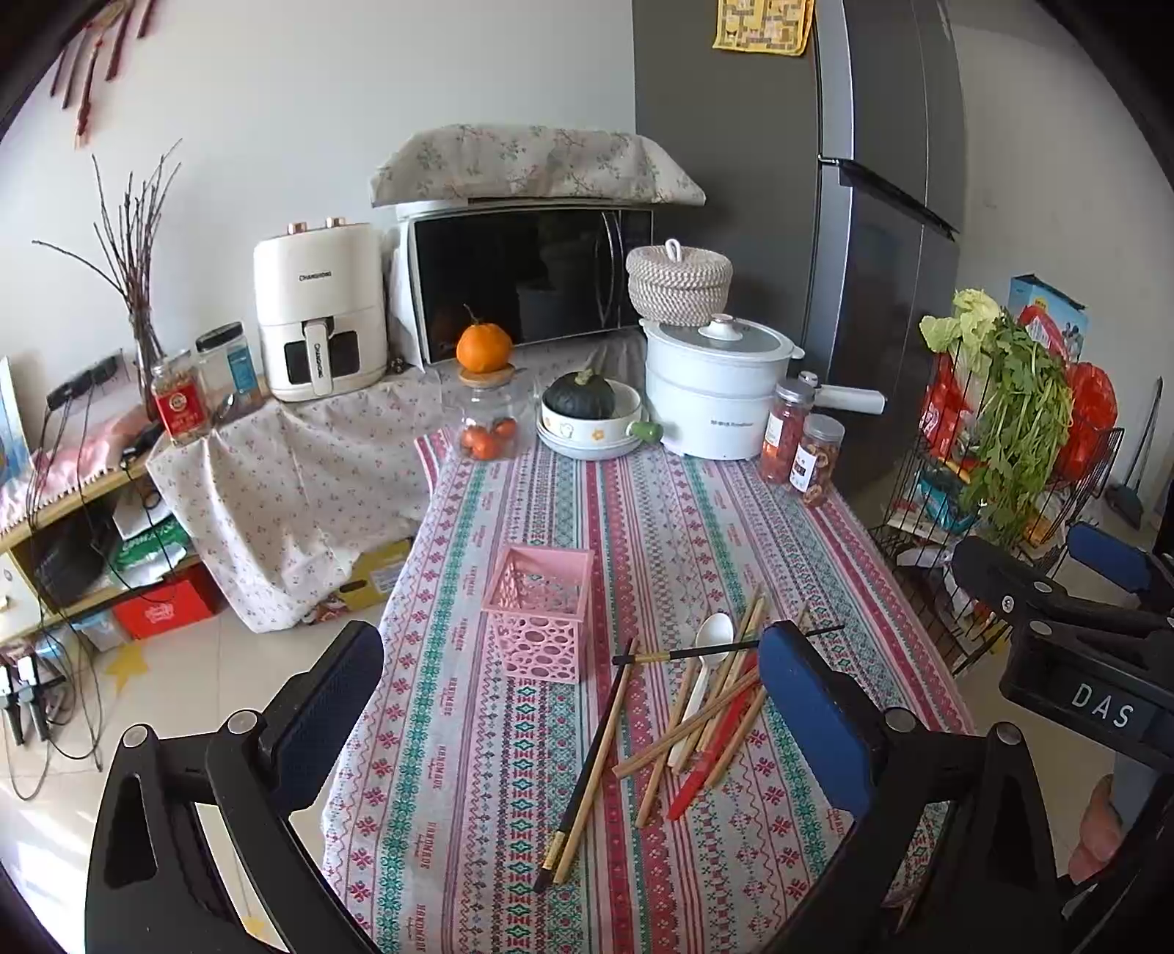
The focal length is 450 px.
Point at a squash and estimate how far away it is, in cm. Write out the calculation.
Location: (580, 395)
Opposite edges: (544, 394), (613, 394)
Size in the image = 613 - 544 = 69 px
True size ≈ 10.2 cm
Distance = focal length · true size / size in the image = 450 · 10.2 / 69 = 66.5 cm
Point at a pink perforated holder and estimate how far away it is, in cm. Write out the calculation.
Location: (523, 634)
Opposite edges: (482, 608), (587, 617)
Size in the image = √((587 - 482)² + (617 - 608)²) = 105 px
True size ≈ 7.8 cm
Distance = focal length · true size / size in the image = 450 · 7.8 / 105 = 33.4 cm
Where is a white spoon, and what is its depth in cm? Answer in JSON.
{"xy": [715, 630], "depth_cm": 40.6}
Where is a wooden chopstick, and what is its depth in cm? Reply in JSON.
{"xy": [695, 664], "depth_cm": 38.5}
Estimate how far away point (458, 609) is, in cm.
44.7
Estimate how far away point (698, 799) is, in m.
0.278
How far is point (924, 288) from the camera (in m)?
0.815
